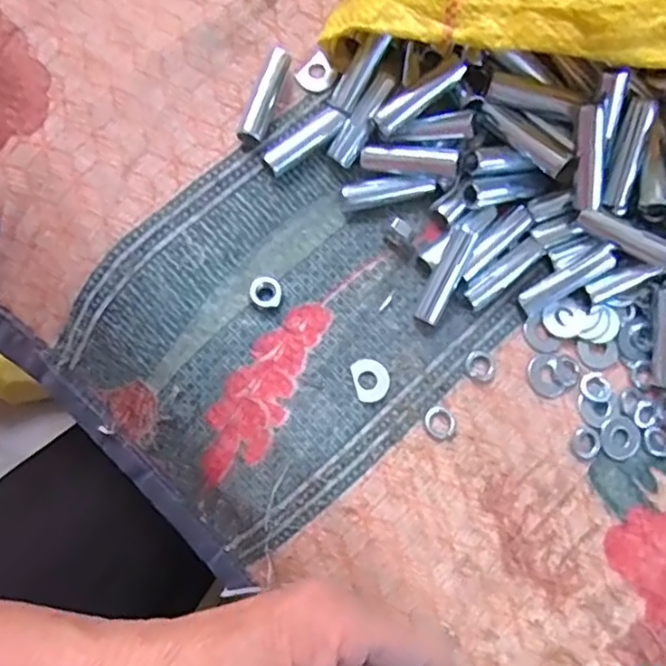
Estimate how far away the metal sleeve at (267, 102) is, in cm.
27.9
